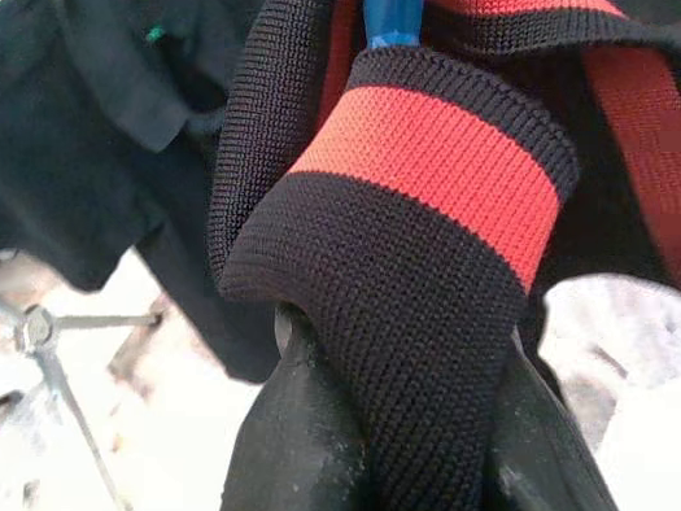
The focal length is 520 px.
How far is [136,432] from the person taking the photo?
0.940 meters

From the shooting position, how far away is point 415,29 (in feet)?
0.284

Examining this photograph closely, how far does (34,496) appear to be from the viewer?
90.8 cm

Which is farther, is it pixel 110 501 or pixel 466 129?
pixel 110 501

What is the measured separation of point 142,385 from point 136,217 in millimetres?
625

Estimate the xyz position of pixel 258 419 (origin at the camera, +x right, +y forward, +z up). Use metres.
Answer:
(-0.010, 0.063, -0.020)

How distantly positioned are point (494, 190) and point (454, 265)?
0.011 m

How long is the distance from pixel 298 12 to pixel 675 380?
0.882 metres

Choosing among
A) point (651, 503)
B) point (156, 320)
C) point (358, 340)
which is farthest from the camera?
point (156, 320)

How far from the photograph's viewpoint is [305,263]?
6.2 centimetres

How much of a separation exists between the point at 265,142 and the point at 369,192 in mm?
40

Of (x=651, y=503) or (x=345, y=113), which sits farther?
(x=651, y=503)

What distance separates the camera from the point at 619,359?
0.813 m

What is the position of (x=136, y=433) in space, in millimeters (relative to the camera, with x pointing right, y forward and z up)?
(-371, 937, -325)

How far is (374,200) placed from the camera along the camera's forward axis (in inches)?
2.38

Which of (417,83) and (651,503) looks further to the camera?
(651,503)

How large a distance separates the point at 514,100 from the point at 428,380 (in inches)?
1.42

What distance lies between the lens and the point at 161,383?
3.287ft

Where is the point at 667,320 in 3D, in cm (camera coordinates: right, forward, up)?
(53.6, 83.6, -10.8)

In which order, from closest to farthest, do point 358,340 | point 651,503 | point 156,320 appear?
point 358,340 < point 651,503 < point 156,320

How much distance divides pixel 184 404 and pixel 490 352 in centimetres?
98.4

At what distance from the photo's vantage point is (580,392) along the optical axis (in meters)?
0.795

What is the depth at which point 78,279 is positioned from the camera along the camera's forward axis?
495 mm
